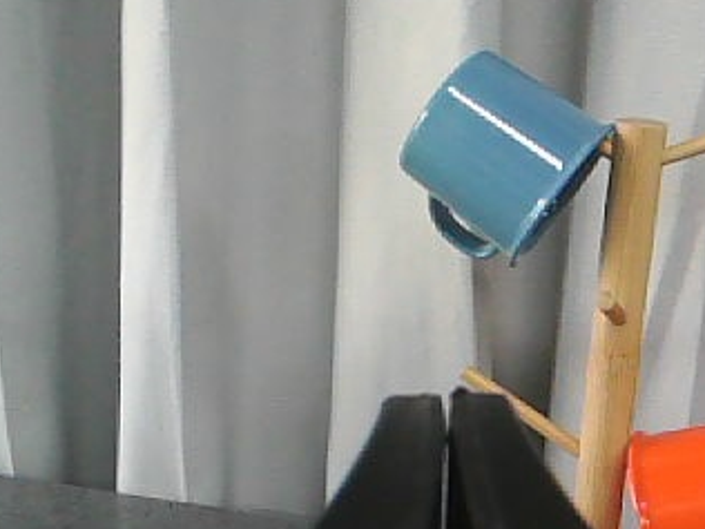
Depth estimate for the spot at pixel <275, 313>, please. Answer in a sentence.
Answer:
Along the camera's viewing axis, the spot at pixel <275, 313> is 677 mm out.
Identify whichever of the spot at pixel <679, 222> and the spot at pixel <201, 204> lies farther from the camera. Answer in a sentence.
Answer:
Of the spot at pixel <679, 222> and the spot at pixel <201, 204>, the camera is farther from the spot at pixel <201, 204>.
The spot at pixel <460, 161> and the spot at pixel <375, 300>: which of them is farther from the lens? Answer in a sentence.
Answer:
Comparing the spot at pixel <460, 161> with the spot at pixel <375, 300>, the object at greater depth is the spot at pixel <375, 300>.
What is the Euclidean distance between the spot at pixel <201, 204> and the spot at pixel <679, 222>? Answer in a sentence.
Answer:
A string stretched from the spot at pixel <201, 204> to the spot at pixel <679, 222> would measure 275 mm.
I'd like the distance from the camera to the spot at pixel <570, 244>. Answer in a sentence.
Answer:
Measured from the camera, the spot at pixel <570, 244> is 609 mm away.
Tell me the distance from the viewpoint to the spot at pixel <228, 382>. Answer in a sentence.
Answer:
Measured from the camera, the spot at pixel <228, 382> is 696 mm away.
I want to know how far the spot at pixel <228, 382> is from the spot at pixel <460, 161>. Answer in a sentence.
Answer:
Between the spot at pixel <228, 382> and the spot at pixel <460, 161>, the distance is 298 mm.
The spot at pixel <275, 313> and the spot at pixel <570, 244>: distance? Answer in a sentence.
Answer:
Going straight from the spot at pixel <275, 313> to the spot at pixel <570, 244> covers 186 mm.
